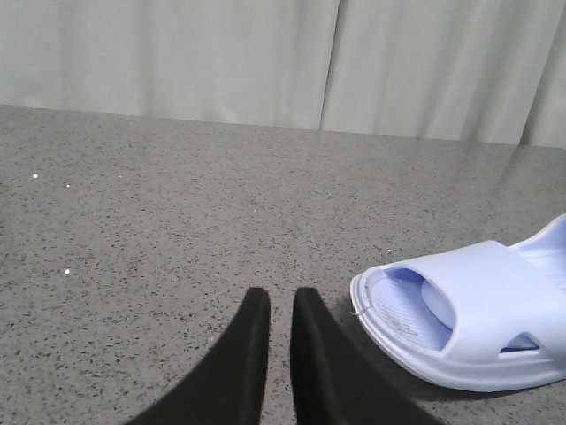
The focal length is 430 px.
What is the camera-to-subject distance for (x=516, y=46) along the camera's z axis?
0.711m

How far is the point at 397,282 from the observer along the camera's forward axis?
29.2 centimetres

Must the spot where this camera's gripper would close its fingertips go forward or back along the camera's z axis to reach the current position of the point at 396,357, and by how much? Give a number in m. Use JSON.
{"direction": "forward", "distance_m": 0.130}

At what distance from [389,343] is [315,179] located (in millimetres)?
275

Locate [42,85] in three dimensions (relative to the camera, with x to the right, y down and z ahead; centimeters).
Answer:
(-30.0, -13.6, 54.8)

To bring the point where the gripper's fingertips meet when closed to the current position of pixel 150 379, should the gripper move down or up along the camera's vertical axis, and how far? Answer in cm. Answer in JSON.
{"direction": "down", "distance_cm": 6.6}

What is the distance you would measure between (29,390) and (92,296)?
0.072 metres

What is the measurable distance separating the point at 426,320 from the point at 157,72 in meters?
0.477

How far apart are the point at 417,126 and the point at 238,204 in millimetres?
434

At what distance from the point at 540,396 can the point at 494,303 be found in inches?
3.03

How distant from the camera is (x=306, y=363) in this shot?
0.287 feet

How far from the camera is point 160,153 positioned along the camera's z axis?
19.60 inches

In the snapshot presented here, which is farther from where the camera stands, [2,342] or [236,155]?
[236,155]

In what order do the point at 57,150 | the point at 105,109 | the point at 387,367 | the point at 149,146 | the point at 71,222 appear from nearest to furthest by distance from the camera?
1. the point at 387,367
2. the point at 71,222
3. the point at 57,150
4. the point at 149,146
5. the point at 105,109

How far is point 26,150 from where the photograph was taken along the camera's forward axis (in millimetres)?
448

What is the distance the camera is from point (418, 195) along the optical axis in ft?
1.680

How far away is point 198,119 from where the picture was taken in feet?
2.063

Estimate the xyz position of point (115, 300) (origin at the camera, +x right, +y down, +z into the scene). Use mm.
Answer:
(-108, 68, 282)

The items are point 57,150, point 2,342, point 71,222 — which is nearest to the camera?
point 2,342

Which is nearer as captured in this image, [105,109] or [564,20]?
[105,109]

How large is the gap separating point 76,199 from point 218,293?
0.169 meters

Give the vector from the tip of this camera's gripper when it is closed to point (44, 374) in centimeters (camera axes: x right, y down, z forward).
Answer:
(-12.3, 6.0, 11.0)

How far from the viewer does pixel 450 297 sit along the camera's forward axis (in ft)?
0.829

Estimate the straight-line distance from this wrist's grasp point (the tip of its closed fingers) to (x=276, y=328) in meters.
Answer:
0.176

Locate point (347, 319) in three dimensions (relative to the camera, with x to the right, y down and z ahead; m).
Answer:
(0.044, 0.086, 0.304)

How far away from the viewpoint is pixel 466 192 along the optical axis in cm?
54.5

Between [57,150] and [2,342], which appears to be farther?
[57,150]
